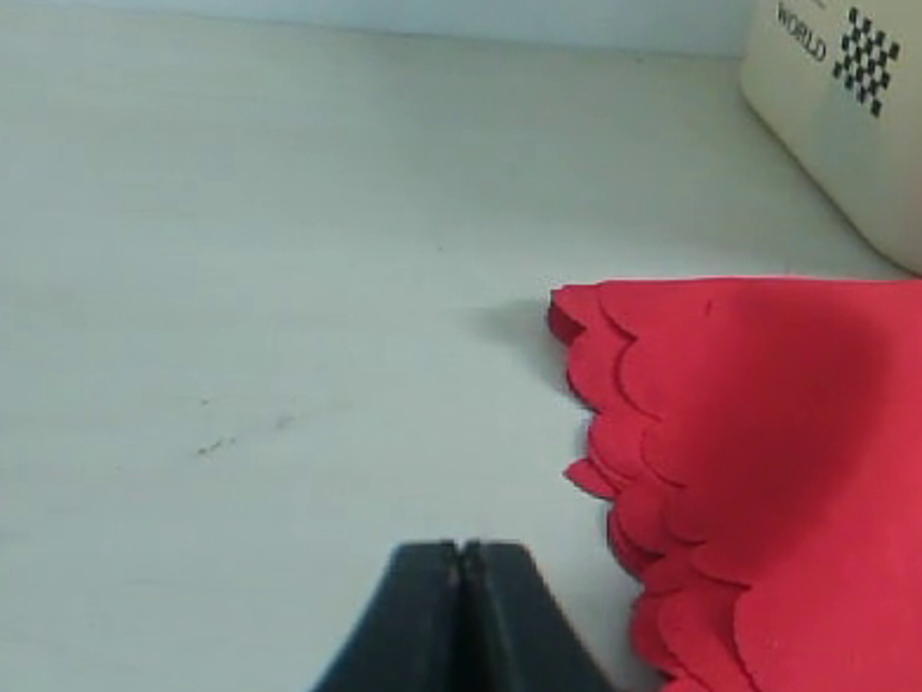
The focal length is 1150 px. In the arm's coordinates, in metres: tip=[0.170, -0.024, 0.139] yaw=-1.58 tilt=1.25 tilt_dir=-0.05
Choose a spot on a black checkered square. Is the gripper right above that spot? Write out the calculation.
Black checkered square: pixel (871, 50)
Where the gripper would land: below the picture
Offset right in the picture ≈ 0.187 m
Offset up in the picture ≈ 0.385 m
Picture right, in the arm's axes = (cos(yaw), sin(yaw)) = (cos(-1.58), sin(-1.58)) = (-0.009, -1.000)
Picture up, in the arm's axes = (-sin(yaw), cos(yaw)) = (1.000, -0.009)
Move = offset right × picture right + offset up × picture up = 0.187 × (-0.009, -1.000) + 0.385 × (1.000, -0.009) = (0.383, -0.190) m
Goal = tip + move = (0.170, -0.024) + (0.383, -0.190) = (0.553, -0.214) m
Length of the move = √(0.383² + (-0.190)²) = 0.428 m
Lined up (within 0.02 m)? 0.428 ≥ 0.02, so no
